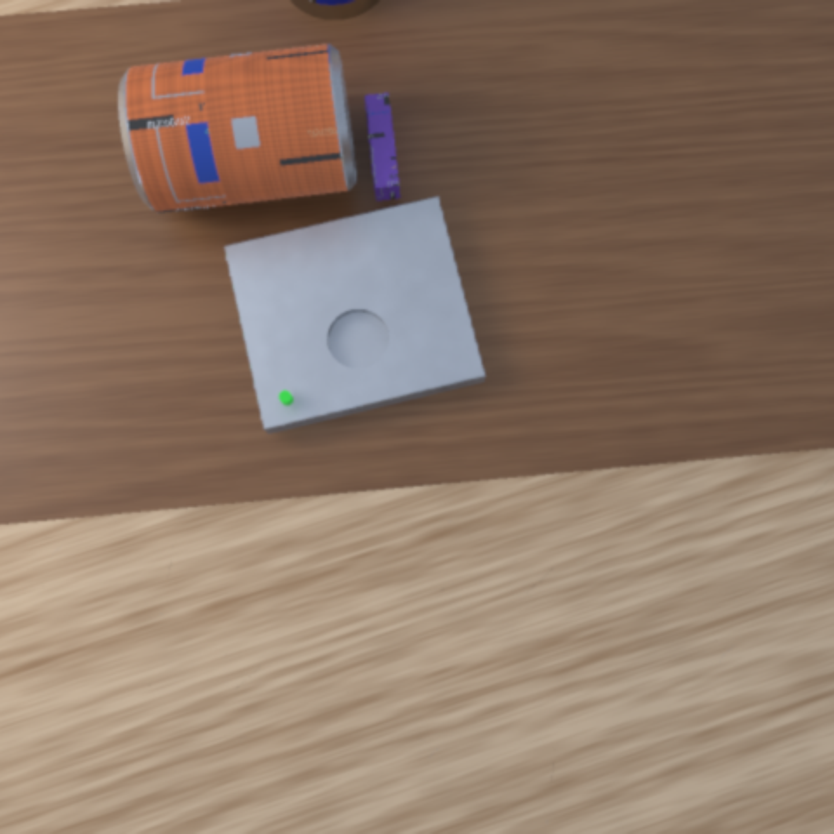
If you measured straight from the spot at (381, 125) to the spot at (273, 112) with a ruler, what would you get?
About 3.0 inches.
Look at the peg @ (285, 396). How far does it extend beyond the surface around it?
About 0.3 inches.
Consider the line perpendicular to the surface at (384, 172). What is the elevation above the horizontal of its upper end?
About 90 deg.
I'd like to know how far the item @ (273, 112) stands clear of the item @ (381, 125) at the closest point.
About 0.4 inches.
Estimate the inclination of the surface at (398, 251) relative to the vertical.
About 90 deg.
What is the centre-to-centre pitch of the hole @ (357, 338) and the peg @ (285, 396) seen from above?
About 1.9 inches.
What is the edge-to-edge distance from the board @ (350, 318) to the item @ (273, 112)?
About 0.5 inches.
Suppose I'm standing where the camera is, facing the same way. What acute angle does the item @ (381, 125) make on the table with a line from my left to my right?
About 84 deg.
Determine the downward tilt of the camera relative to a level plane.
About 79 deg.
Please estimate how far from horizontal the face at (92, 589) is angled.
About 0 deg.
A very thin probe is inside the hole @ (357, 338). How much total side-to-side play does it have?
About 1.3 inches.
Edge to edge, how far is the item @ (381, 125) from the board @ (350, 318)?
About 0.4 inches.
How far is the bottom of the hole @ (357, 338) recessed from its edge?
About 0.2 inches.
